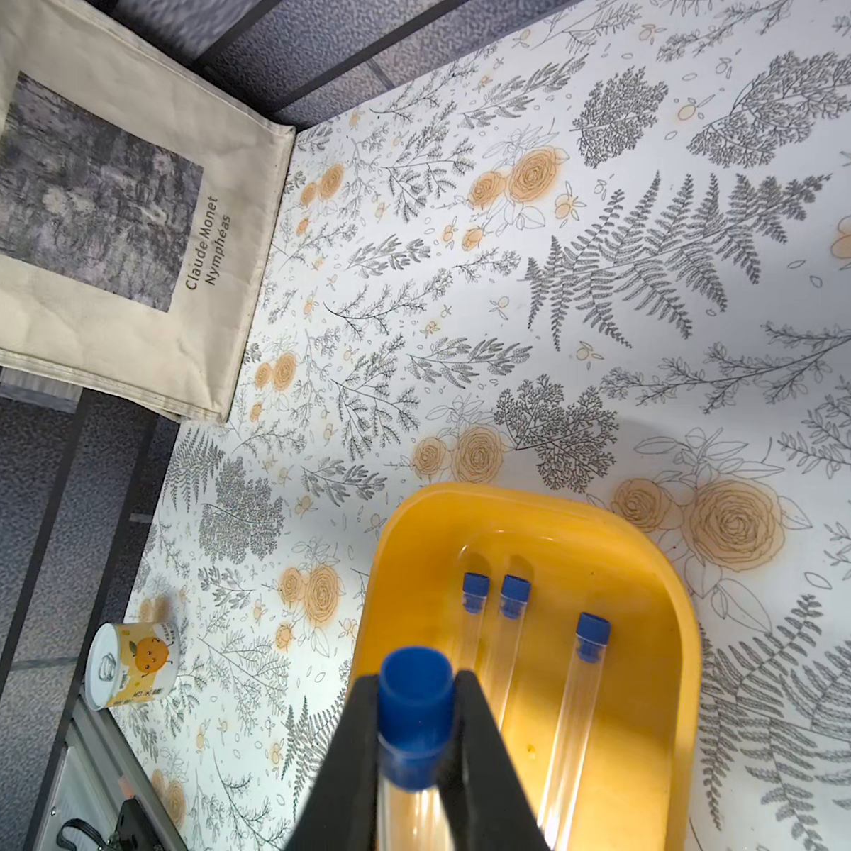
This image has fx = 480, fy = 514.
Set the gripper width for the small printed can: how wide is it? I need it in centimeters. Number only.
8.8

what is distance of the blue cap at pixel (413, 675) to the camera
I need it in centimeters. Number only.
8.6

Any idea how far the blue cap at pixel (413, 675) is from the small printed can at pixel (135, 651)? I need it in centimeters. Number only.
50.3

